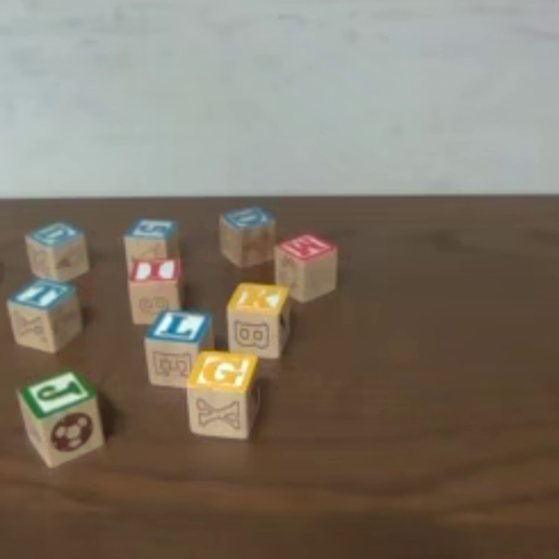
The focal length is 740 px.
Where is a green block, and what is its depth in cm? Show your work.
Pixel: (67, 389)
Endpoints: (27, 405), (87, 382)
Apparent size = sqrt((87 - 27)^2 + (405 - 382)^2) = 64 px
True size ≈ 2.9 cm
Distance from the camera = focal length * true size / apparent size = 740 * 2.9 / 64 = 33.5 cm
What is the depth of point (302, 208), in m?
0.595
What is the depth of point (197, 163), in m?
0.613
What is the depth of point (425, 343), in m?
0.426
